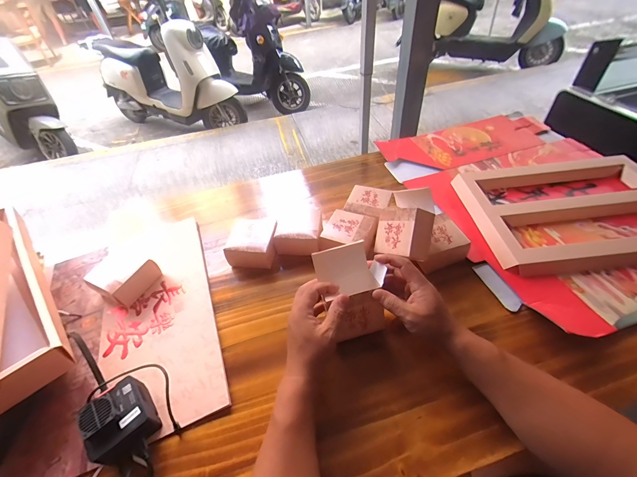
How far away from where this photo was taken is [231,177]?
226.5 cm

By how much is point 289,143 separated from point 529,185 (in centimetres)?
217.5

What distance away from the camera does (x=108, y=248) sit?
664 mm

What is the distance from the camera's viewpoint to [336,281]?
1.513 ft

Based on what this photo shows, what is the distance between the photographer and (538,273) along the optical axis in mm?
510

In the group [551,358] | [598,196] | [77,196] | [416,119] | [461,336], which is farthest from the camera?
[77,196]

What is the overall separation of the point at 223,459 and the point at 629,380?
56.4 cm

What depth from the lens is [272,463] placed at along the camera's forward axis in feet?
1.042

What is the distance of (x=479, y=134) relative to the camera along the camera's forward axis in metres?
0.836

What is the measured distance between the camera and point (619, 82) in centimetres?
110.1

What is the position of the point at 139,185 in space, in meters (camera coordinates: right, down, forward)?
(-1.422, -0.425, 2.317)

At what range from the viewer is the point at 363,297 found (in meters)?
0.424

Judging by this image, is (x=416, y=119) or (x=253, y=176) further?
(x=253, y=176)

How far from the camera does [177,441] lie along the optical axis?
40.0cm

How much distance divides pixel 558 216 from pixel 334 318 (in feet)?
1.728

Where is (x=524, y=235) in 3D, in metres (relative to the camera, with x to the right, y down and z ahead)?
(0.410, -0.006, 0.579)

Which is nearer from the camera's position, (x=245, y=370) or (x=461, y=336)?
(x=461, y=336)

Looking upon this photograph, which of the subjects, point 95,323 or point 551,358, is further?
point 95,323

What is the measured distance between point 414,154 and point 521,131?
329 millimetres

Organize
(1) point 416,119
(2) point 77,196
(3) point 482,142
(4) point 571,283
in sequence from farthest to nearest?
(2) point 77,196, (1) point 416,119, (3) point 482,142, (4) point 571,283

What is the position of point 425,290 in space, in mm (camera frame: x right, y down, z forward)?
(149, 72, 406)

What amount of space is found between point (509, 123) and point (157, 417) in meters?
1.085

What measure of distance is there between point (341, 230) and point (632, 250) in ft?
1.712
